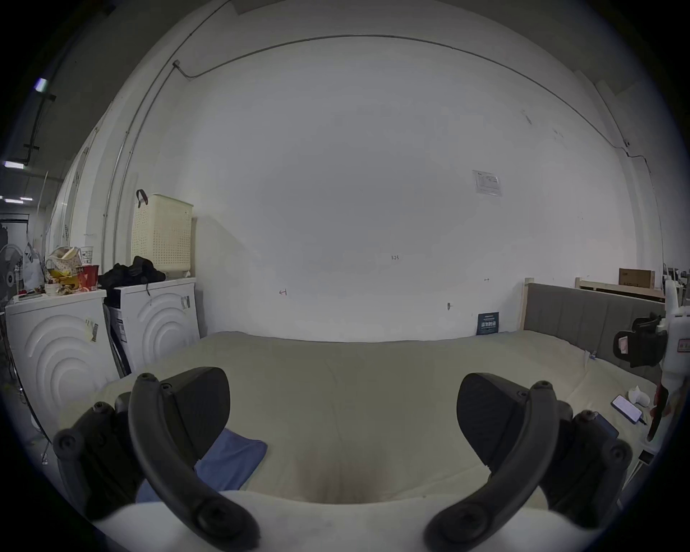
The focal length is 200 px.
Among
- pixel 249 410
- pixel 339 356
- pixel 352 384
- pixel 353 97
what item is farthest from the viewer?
pixel 353 97

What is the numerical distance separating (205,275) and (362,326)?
1.111m

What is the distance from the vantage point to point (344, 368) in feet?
2.534

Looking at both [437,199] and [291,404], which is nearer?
[291,404]

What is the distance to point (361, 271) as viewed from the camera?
1129 mm

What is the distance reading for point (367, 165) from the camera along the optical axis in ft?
3.563

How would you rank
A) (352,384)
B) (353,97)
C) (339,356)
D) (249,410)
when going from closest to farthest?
(249,410)
(352,384)
(339,356)
(353,97)

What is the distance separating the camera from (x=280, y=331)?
1.180 m

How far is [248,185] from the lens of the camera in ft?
3.732

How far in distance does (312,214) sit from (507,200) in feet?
4.275

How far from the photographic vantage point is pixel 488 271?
42.48 inches

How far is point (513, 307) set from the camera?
1.070 meters

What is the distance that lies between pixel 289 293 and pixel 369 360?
599 millimetres

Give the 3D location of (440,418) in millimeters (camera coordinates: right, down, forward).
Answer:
(260, 388, 429)

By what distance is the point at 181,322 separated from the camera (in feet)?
3.064

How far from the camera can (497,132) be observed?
3.223 feet

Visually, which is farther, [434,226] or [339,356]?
[434,226]

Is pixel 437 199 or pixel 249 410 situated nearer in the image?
pixel 249 410

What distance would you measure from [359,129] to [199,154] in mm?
1252

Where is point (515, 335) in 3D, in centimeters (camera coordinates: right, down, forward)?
(105.9, 36.4, 94.2)

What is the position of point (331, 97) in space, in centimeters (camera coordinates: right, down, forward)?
(-10.0, -125.9, 106.0)

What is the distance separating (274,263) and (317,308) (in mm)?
371

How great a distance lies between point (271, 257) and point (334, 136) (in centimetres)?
85.2
